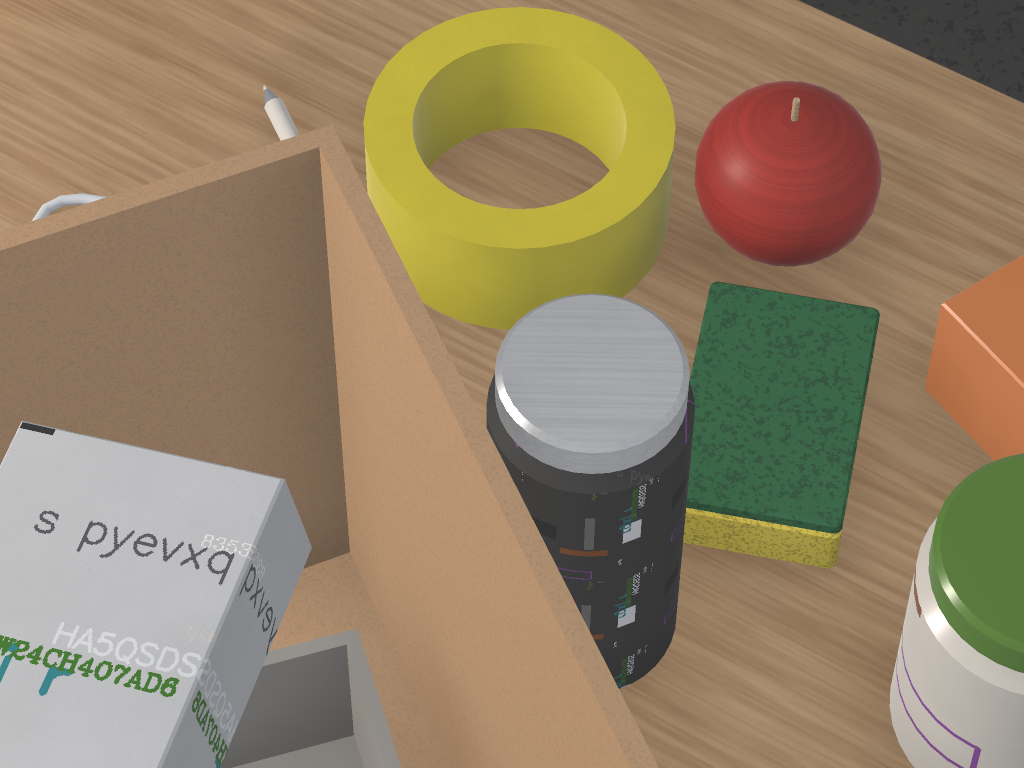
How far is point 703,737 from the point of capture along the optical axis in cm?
102.6

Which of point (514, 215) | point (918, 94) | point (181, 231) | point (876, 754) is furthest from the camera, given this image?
point (918, 94)

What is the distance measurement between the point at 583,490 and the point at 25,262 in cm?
17.8

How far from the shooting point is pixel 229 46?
119.5 centimetres

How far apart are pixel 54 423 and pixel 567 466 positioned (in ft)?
0.51

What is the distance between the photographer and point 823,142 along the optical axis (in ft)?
3.58

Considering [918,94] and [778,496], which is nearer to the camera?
[778,496]

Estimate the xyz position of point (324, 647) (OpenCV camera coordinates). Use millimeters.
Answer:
(-58, 82, 971)

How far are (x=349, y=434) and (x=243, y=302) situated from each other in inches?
3.12

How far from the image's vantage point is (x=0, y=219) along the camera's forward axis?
45.19 inches

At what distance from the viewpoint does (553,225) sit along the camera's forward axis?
108.6 cm

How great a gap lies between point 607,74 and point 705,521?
176 mm

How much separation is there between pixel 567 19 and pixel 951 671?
0.31 m

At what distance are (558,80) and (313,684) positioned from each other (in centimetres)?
27.2

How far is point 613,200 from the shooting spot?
1.09m

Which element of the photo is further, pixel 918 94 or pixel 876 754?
pixel 918 94

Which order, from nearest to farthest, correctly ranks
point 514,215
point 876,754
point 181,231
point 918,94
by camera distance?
1. point 181,231
2. point 876,754
3. point 514,215
4. point 918,94

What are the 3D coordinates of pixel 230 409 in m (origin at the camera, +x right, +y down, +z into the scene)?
(-0.087, 0.008, 0.968)

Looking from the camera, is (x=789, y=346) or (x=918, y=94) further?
(x=918, y=94)

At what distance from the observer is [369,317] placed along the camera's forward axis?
89.8cm

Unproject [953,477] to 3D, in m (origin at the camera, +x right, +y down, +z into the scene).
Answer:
(0.153, 0.032, 1.085)

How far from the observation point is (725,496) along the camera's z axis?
1.04 m

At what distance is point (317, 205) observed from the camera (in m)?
0.91
